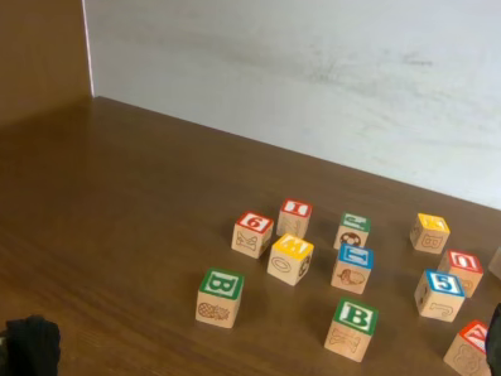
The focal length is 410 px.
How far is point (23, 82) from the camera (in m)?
0.613
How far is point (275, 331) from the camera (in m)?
0.328
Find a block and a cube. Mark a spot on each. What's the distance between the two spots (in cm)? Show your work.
Block: pixel (351, 331), depth ≈ 30.5 cm
Cube: pixel (441, 292), depth ≈ 35.6 cm
Offset across the image ≈ 9.1 cm
Depth offset = 35.6 − 30.5 = 5.1 cm
Distance = √(offset across the image² + depth offset²) = √(9.1² + 5.1²) = 10.4 cm
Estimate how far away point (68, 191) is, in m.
0.460
